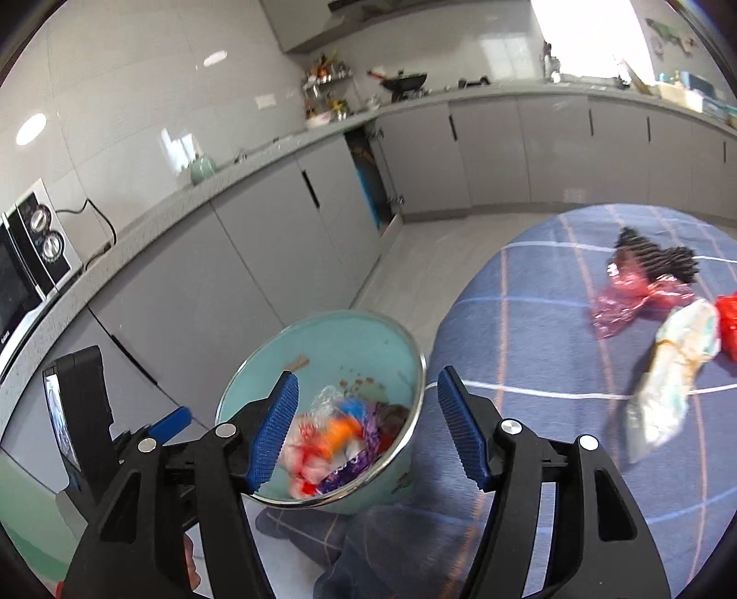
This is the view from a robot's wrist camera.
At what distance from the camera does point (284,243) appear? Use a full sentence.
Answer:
The distance from the camera to point (284,243) comes out to 850 mm.
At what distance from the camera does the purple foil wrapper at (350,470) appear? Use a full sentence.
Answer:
The distance from the camera to the purple foil wrapper at (350,470) comes out to 283 mm.
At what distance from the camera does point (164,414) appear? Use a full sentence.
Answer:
The distance from the camera to point (164,414) comes out to 487 mm.
